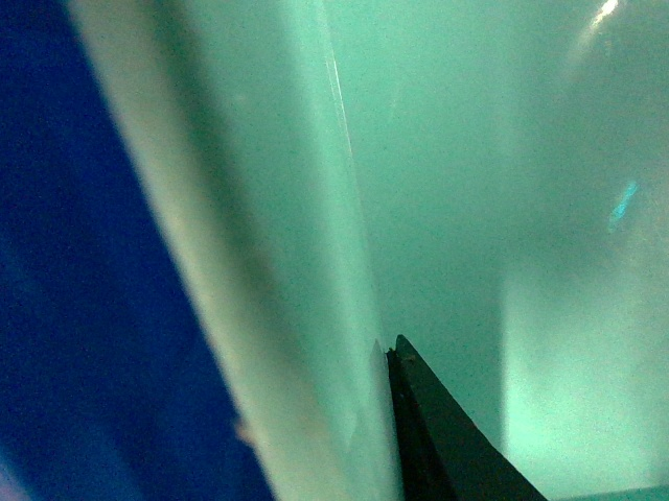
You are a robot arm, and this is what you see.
Along the camera's viewing axis, the surface at x=476, y=170 is 11 centimeters out.
The vector from the surface at x=379, y=134 to the surface at x=62, y=123 has a length of 8 centimeters.
The scene depth at the surface at x=188, y=222 is 8 centimeters.
From the camera's viewpoint, the closer of the surface at x=62, y=123 and the surface at x=213, y=91 is the surface at x=213, y=91.
Going straight from the surface at x=476, y=170 to the surface at x=252, y=343 covers 8 centimeters.
Relative to the camera, the surface at x=252, y=343 sits at a depth of 7 centimeters.
Measured from the camera, the surface at x=412, y=185 is 11 centimeters away.
